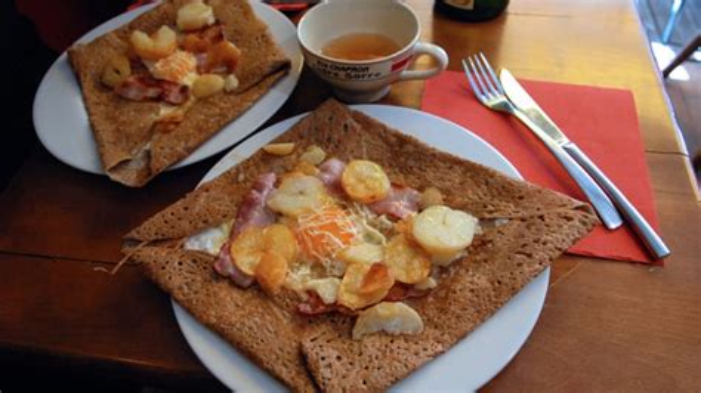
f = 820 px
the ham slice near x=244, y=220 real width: 24 millimeters
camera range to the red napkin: 641 millimeters
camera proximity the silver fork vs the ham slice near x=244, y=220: the ham slice
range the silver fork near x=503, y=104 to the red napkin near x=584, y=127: 66 millimeters
